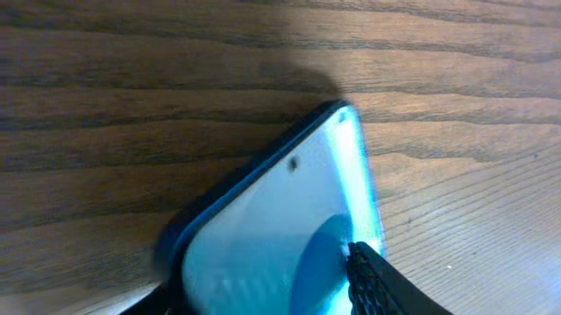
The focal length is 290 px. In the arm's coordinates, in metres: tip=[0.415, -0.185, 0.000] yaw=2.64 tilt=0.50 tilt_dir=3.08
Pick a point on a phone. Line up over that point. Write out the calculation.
Phone: at (252, 248)
Where the gripper would land: (279, 258)
Gap right in the picture ≈ -0.012 m
Gap up in the picture ≈ 0.009 m
Picture right, in the arm's axes = (cos(yaw), sin(yaw)) = (cos(2.64), sin(2.64)) = (-0.877, 0.481)
Picture up, in the arm's axes = (-sin(yaw), cos(yaw)) = (-0.481, -0.877)
Move = gap right × picture right + gap up × picture up = -0.012 × (-0.877, 0.481) + 0.009 × (-0.481, -0.877) = (0.006, -0.014) m
Target = tip + move = (0.415, -0.185) + (0.006, -0.014) = (0.421, -0.199) m
Length of the move = √(0.006² + (-0.014)²) = 0.015 m
Lined up already (within 0.02 m)? 0.015 < 0.02, so yes
